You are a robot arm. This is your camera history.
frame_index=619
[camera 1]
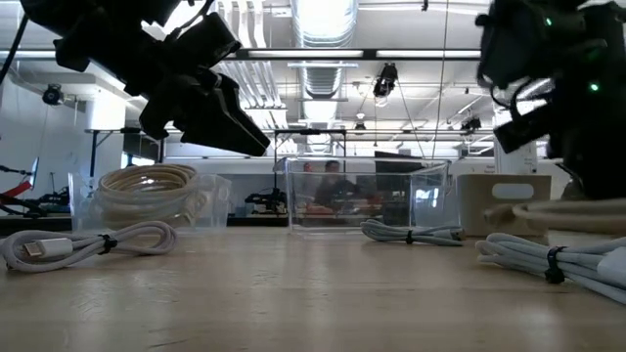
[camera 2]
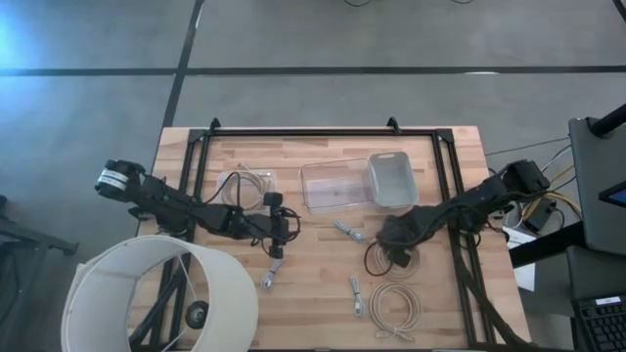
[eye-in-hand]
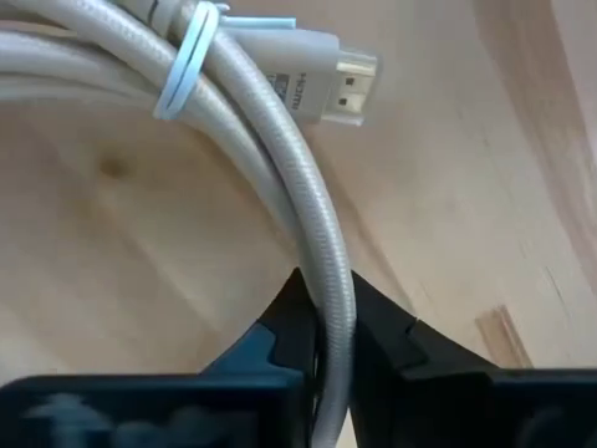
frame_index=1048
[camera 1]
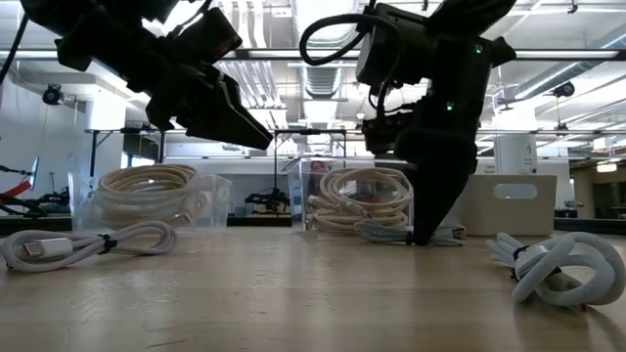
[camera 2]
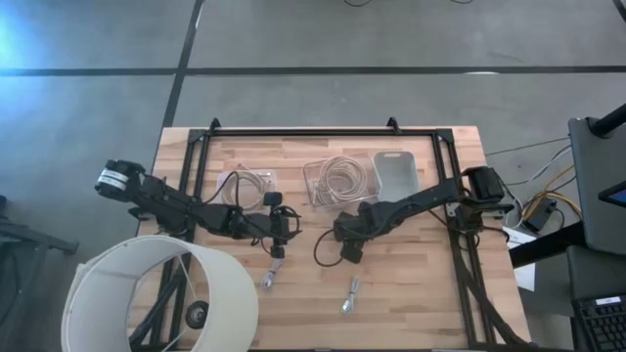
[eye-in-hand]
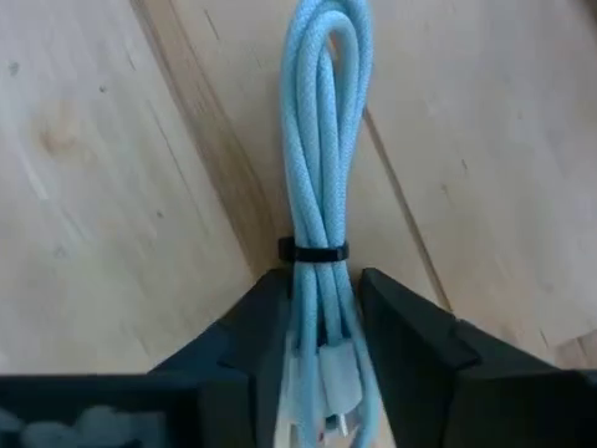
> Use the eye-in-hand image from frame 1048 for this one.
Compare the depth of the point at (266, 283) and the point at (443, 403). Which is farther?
the point at (266, 283)
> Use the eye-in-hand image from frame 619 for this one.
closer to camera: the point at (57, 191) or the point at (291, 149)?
the point at (291, 149)
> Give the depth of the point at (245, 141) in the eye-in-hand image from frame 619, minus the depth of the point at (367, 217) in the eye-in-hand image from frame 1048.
-0.025 metres
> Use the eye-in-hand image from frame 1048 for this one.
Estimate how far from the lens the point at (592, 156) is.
approximately 0.107 metres
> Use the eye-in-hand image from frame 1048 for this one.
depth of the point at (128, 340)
approximately 0.108 metres
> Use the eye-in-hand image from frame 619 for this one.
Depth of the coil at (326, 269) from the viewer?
approximately 0.083 metres
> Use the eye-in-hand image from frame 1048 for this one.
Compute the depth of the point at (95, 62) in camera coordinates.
approximately 0.100 metres
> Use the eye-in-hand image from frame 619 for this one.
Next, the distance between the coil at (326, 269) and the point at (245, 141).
approximately 0.031 metres
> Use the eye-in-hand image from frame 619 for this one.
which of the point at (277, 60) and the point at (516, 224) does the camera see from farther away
the point at (516, 224)
